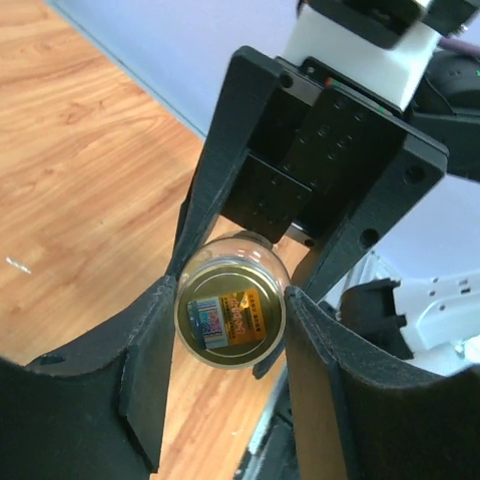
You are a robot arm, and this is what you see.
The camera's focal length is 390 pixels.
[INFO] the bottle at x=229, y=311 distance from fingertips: 0.5in.
